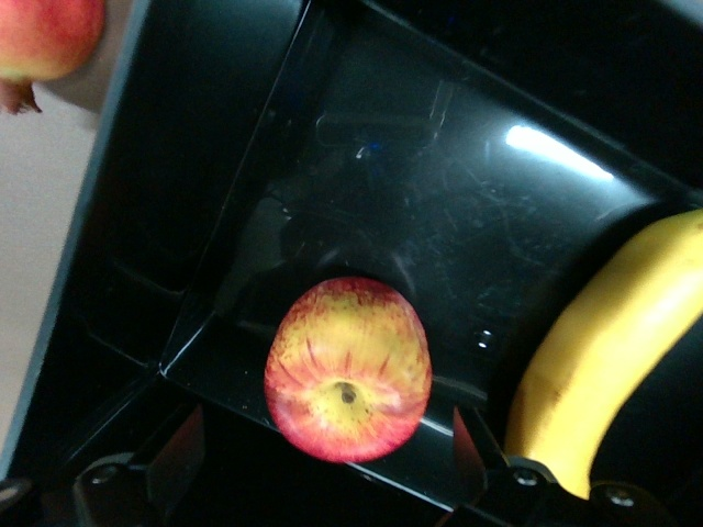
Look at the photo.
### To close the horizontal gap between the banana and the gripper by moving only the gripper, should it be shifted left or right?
right

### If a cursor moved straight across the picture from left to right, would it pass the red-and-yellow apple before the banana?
yes

